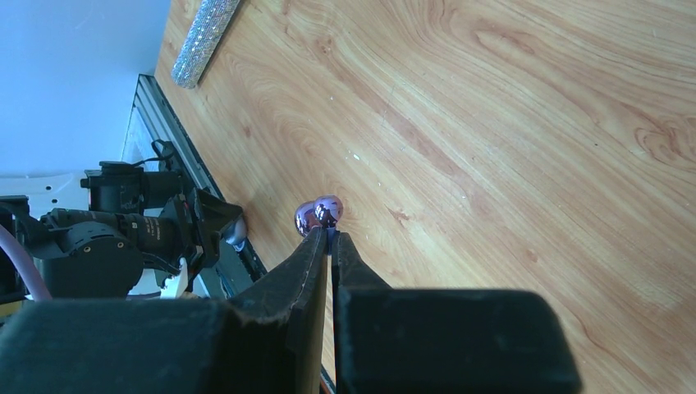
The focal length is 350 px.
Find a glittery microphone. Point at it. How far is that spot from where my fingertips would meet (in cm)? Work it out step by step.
Where the fingertips would meet: at (330, 237), depth ~ 14.9 cm
Glittery microphone: at (216, 22), depth ~ 46.9 cm
Forward = object depth - fingertip depth = 46.9 - 14.9 = 32.0 cm
Right of the fingertips ~ -16.6 cm
Down from the fingertips ~ -24.9 cm
Straight-line distance = sqrt(forward**2 + right**2 + down**2) = sqrt(32.0**2 + (-16.6)**2 + (-24.9)**2) = 43.8 cm
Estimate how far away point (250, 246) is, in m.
0.494
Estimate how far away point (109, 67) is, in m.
0.700
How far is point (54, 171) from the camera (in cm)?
78.1
